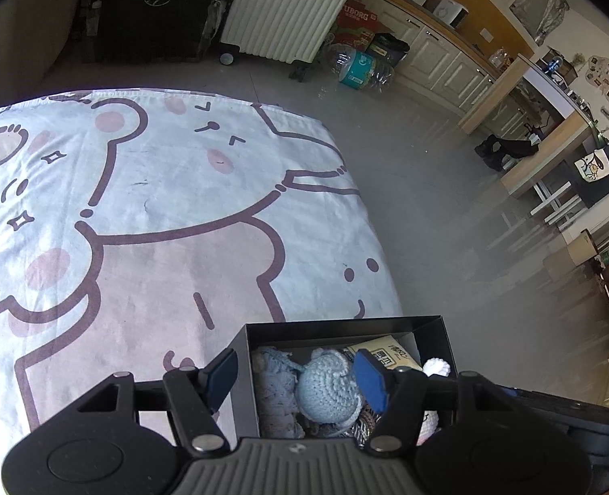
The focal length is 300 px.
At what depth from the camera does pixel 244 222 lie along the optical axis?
1.050 ft

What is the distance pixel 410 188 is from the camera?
88.5 cm

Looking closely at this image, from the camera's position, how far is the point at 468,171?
1.28 m

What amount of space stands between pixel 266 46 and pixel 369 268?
932mm

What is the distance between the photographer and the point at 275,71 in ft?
3.27

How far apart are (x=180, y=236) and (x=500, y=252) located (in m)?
1.12

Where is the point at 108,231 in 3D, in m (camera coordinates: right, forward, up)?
(-0.190, 0.248, 0.022)

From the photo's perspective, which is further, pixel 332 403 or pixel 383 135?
pixel 383 135

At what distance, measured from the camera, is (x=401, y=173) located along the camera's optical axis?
3.006ft

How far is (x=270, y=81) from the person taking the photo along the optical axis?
0.94 metres

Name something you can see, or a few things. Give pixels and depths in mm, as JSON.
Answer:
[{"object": "cartoon-bear bedsheet", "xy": [136, 233], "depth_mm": 260}, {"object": "black box", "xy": [338, 325], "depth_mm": 227}, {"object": "blue crochet doll", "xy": [326, 388], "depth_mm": 186}]

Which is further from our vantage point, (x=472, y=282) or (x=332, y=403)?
(x=472, y=282)

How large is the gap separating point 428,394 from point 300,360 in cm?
18.7

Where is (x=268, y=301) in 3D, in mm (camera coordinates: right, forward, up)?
(-34, 280, -51)

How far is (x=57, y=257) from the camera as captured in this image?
0.21 meters

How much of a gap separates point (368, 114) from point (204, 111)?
85.5cm

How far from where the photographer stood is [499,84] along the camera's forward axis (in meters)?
1.44

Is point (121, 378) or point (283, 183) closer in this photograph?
point (121, 378)
